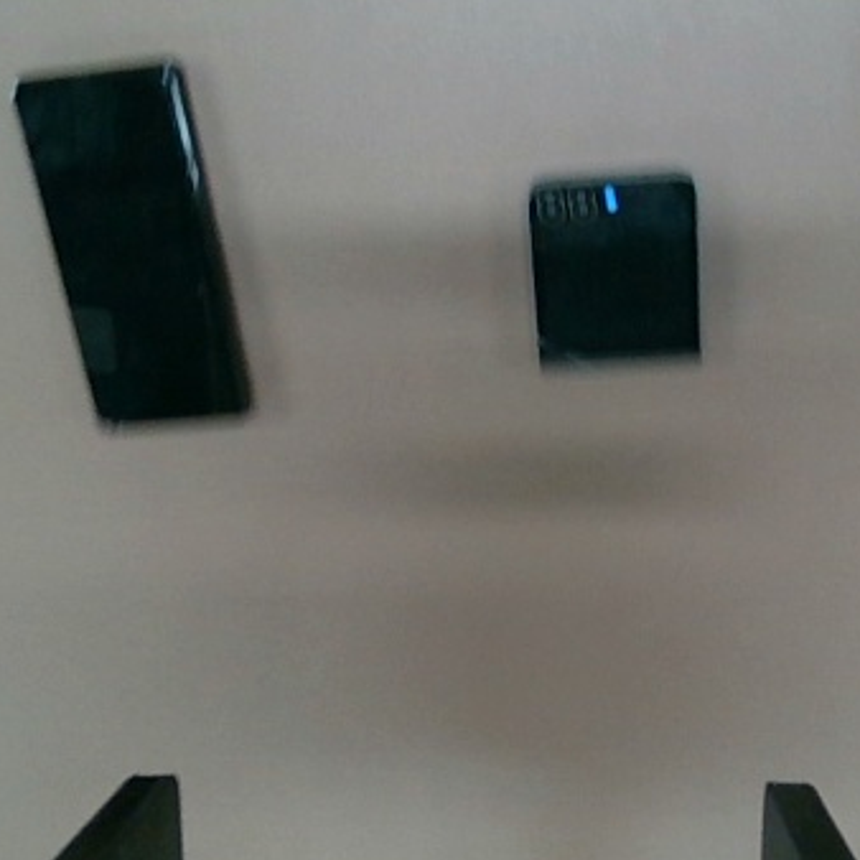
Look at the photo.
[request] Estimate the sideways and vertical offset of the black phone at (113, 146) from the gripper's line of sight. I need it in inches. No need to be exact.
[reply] About 7 inches left and 6 inches up.
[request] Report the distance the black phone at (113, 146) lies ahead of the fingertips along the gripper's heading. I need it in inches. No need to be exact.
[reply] The black phone at (113, 146): 10 inches.
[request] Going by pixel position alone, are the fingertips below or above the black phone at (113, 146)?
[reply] The fingertips appear below the black phone at (113, 146) in the frame.
